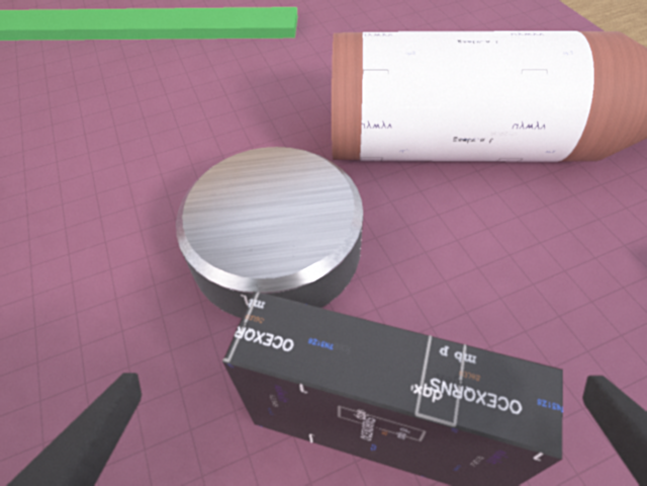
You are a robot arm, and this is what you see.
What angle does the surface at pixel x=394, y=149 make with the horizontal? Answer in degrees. 77
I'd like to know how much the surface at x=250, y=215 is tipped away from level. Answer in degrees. 0
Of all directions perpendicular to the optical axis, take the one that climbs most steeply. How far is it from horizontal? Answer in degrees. 36
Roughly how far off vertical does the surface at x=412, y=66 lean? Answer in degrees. 63
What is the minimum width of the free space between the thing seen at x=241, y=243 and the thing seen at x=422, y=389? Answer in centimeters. 2.0
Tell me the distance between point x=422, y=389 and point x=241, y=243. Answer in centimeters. 10.2
